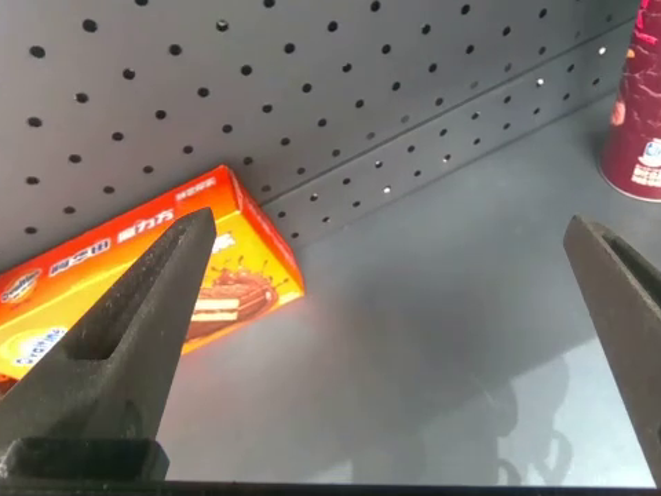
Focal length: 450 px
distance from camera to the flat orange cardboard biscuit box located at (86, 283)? Somewhere near 24.2 centimeters.
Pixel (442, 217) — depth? I'd say 32.0 centimeters.
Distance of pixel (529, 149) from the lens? I'd estimate 33.1 centimeters.
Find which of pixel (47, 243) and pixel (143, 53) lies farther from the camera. I think pixel (47, 243).
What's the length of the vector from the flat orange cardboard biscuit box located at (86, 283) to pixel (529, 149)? Estimated: 30.5 centimeters.
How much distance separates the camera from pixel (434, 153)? 31.8 centimeters.
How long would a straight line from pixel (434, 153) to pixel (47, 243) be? About 25.1 centimeters, straight-line.
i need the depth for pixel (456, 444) Depth: 23.5 centimeters.
